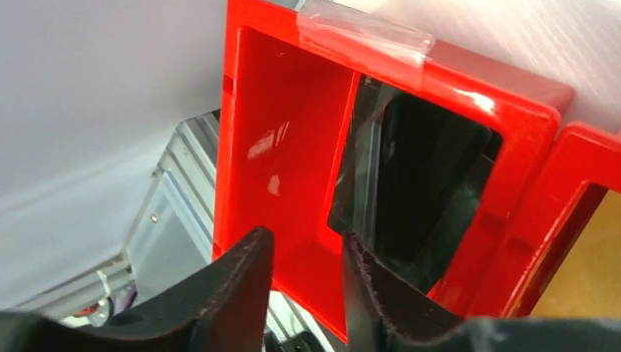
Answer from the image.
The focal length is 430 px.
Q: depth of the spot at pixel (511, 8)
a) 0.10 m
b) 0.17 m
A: b)
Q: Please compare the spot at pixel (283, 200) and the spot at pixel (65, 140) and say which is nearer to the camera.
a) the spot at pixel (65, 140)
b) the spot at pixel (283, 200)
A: b)
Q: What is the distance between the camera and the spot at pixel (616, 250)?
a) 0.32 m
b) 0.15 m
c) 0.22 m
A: b)
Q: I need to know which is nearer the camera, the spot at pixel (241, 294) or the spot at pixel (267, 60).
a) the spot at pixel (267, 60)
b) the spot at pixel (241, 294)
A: b)
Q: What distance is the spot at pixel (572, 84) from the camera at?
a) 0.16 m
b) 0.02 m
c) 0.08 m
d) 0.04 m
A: a)
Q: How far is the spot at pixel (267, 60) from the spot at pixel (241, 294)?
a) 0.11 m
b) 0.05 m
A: a)
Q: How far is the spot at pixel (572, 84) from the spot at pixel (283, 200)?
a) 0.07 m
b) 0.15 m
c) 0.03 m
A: b)
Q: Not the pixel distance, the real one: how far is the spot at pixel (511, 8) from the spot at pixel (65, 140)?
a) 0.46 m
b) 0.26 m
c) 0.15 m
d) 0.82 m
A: b)
